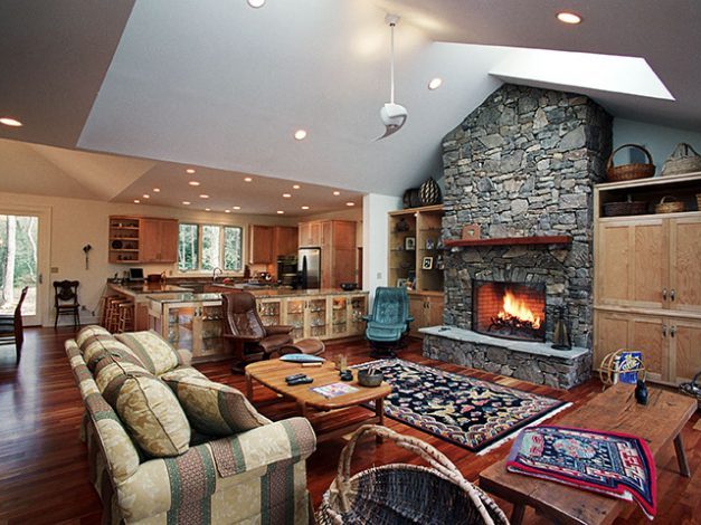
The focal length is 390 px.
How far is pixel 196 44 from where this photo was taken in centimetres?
347

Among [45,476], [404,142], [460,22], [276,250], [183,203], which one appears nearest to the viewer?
[45,476]

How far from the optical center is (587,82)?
4251 mm

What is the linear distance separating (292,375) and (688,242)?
431cm

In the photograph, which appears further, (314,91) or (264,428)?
(314,91)

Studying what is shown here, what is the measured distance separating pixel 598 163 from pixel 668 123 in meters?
0.76

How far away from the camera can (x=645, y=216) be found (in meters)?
4.42

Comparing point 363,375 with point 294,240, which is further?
point 294,240

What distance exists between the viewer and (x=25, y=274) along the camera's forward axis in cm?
797

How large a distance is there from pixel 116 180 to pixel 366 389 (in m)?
6.11

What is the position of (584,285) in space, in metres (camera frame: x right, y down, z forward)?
(2.82, 0.28, 4.72)

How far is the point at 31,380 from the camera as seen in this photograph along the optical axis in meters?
4.53

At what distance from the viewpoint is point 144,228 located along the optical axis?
892 centimetres

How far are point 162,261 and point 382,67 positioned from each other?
7267mm

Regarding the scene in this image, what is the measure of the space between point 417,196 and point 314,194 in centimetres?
192

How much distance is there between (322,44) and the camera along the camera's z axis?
385cm

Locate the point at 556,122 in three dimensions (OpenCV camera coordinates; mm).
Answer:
(2584, -1762, 4915)

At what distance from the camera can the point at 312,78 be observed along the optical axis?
165 inches

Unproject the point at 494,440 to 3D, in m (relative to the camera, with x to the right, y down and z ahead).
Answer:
(1.13, 1.40, 3.07)

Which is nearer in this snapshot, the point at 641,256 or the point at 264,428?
the point at 264,428

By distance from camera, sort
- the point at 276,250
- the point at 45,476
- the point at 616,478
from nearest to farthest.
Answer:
1. the point at 616,478
2. the point at 45,476
3. the point at 276,250

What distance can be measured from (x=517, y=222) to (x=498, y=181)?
67 centimetres

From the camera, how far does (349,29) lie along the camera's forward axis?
3.79 metres
